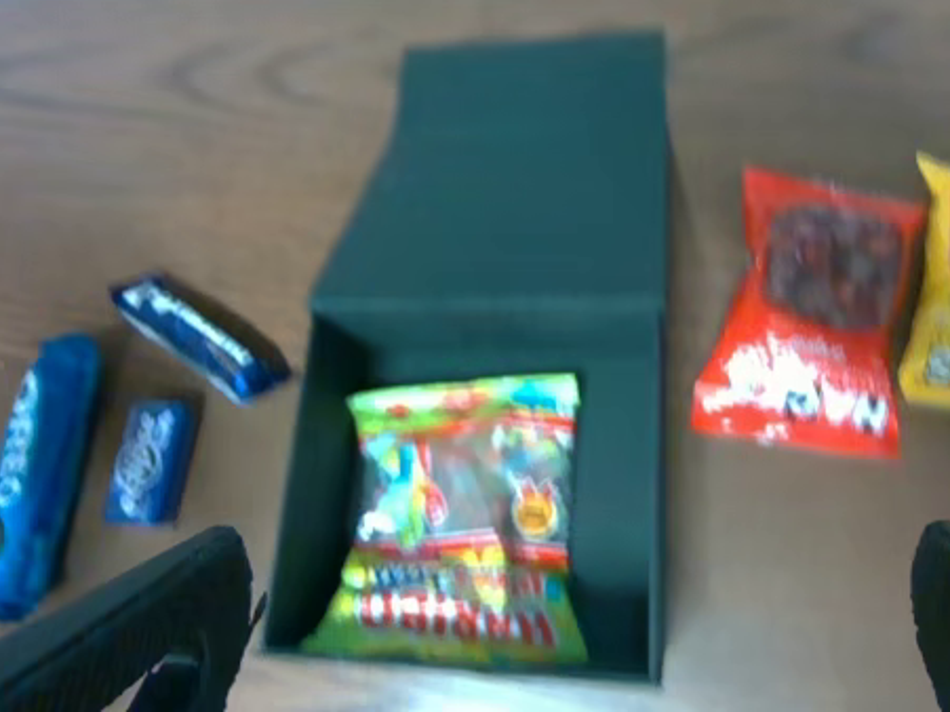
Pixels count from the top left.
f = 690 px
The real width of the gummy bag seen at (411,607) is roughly 0.050 m.
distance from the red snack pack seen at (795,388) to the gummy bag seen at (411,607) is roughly 0.241 m
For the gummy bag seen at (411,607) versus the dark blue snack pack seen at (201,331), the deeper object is the dark blue snack pack.
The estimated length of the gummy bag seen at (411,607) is 0.128 m.
